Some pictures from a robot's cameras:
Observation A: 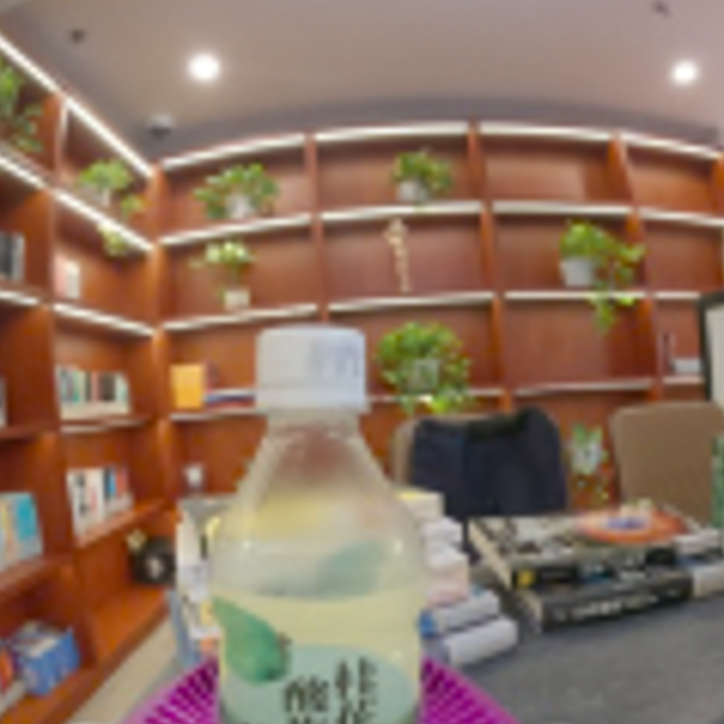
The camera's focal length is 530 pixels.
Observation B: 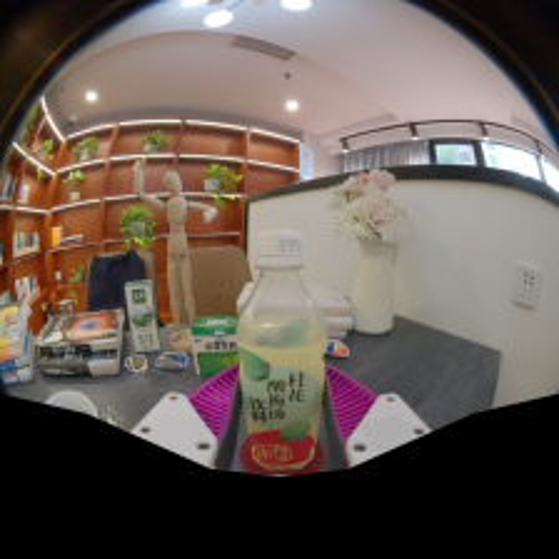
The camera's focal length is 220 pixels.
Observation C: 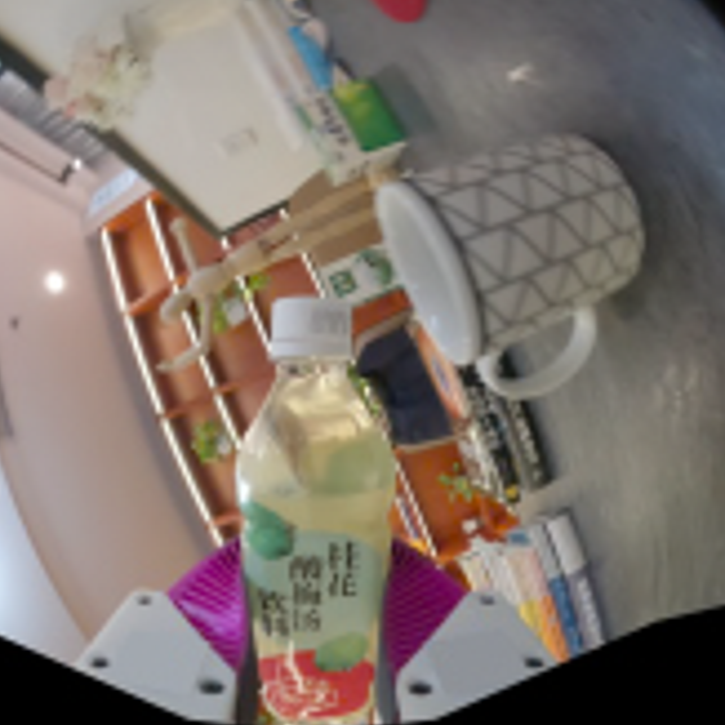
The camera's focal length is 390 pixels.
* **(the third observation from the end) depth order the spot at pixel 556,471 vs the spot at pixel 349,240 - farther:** spot at pixel 349,240
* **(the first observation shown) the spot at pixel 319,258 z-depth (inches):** 96.8
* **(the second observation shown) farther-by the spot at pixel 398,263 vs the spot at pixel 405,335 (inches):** 4.1
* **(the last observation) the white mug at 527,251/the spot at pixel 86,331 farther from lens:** spot at pixel 86,331
